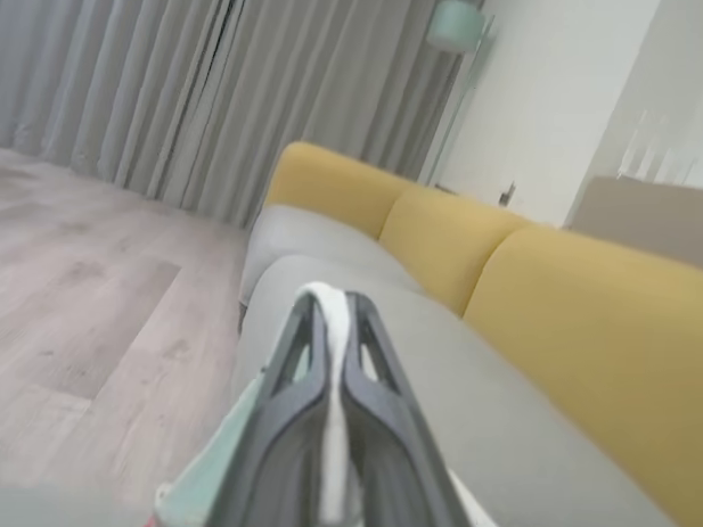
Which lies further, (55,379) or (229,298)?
(229,298)

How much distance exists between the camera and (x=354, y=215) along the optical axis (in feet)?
9.150

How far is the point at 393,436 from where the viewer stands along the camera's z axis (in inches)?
2.89

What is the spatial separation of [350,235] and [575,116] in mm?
965

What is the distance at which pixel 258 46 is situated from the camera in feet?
11.172

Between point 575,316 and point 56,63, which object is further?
point 56,63

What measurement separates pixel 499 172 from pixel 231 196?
1.760 m

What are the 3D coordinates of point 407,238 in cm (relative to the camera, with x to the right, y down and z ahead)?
(23.2, -10.6, 237.5)

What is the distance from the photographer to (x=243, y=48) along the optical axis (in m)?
3.394

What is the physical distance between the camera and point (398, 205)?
106.85 inches

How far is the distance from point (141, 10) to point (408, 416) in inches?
147.48

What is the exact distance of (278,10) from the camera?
11.104 feet

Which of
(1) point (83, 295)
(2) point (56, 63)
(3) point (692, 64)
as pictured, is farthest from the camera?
(2) point (56, 63)

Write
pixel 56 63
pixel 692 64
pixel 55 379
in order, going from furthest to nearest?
pixel 56 63
pixel 692 64
pixel 55 379

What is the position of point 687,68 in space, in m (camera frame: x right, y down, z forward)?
(1.094, -0.637, 1.837)

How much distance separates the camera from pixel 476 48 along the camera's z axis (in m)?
3.120

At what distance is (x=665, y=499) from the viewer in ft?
2.653

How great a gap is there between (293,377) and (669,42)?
2.141 meters

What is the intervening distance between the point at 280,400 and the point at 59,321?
149.4 centimetres

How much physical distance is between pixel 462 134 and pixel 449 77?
662 millimetres

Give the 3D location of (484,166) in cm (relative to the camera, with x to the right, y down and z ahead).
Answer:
(63.7, -46.7, 271.4)

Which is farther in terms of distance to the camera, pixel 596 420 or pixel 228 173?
pixel 228 173

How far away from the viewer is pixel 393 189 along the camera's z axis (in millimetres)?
2768
